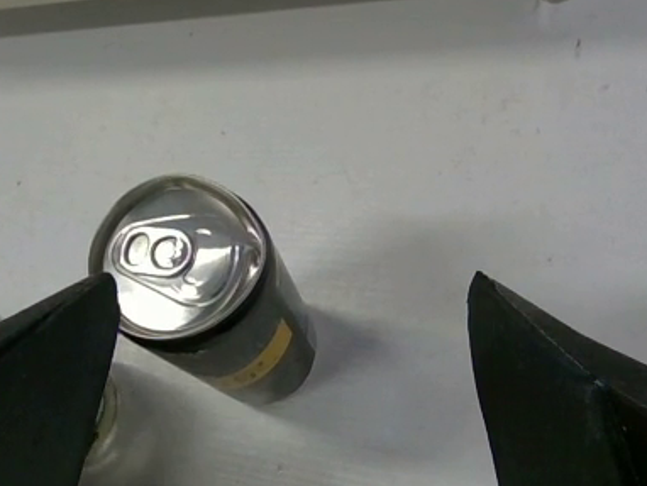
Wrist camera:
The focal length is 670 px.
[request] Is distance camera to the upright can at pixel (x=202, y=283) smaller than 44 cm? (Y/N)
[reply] Y.
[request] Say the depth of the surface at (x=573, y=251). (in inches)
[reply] About 12.7 in.
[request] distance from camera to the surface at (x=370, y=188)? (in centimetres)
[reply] About 35.9 cm.
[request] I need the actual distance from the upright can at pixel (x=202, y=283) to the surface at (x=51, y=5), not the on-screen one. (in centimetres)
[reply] About 36.3 cm.
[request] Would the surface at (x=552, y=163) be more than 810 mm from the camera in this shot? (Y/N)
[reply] N.
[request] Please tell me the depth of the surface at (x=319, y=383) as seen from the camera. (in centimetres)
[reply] About 32.9 cm.
